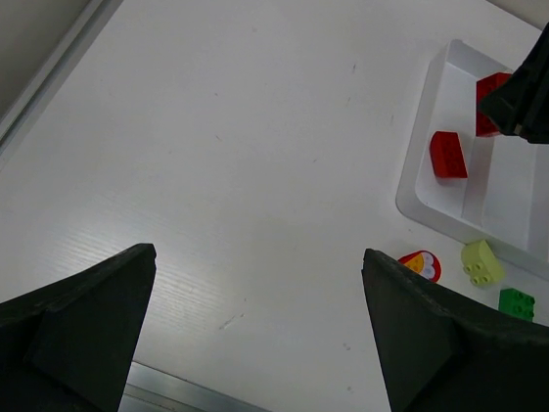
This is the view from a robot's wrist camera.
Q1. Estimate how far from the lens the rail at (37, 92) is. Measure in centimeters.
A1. Approximately 41.4 cm.

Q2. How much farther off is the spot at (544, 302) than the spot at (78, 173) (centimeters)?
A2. Approximately 9.2 cm.

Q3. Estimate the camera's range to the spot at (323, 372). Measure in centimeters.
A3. Approximately 38.6 cm.

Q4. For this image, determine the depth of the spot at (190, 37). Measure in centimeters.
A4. Approximately 47.2 cm.

